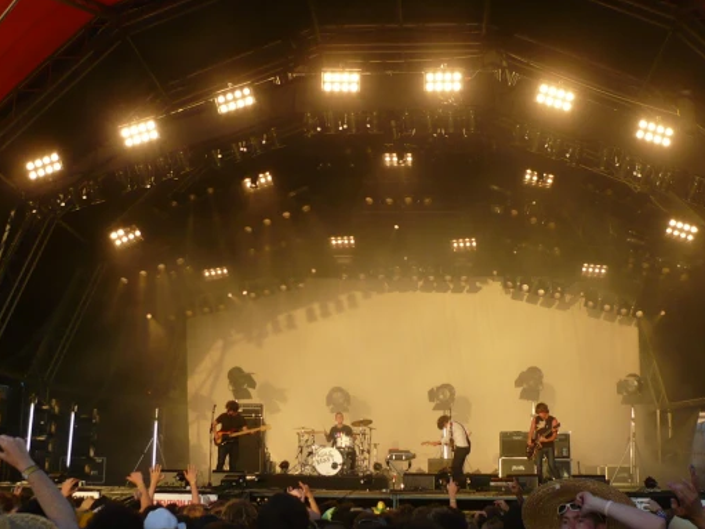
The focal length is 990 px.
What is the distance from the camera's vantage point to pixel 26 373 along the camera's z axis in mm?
18402

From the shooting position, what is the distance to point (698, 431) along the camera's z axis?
22.2 metres

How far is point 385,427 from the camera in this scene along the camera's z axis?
78.9ft

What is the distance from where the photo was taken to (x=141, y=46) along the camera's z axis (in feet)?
49.6

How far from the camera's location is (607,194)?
1975 centimetres

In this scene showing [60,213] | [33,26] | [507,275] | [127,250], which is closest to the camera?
[33,26]

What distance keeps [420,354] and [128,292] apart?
7.51m

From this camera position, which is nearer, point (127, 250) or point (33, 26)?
point (33, 26)

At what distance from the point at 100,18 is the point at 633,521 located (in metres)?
12.6

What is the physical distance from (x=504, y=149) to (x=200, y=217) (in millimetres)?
6371

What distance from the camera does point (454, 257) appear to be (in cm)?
2369

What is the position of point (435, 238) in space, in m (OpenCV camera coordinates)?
(1.94, -0.61, 23.17)

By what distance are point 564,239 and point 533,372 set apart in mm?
3891

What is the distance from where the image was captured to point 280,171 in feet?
64.8

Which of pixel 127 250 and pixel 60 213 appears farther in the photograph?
pixel 127 250

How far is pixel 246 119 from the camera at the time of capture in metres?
16.9

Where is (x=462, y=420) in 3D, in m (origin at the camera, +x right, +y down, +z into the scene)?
(2.68, 3.78, 23.99)

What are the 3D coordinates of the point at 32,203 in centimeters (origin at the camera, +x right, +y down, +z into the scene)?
(-513, -97, 1599)

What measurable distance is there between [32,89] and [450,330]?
12911 mm

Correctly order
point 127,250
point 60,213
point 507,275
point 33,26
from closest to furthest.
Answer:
point 33,26 → point 60,213 → point 127,250 → point 507,275

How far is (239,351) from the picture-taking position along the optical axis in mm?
24462

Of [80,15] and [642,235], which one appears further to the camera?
[642,235]

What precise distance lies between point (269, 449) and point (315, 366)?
2.30 m
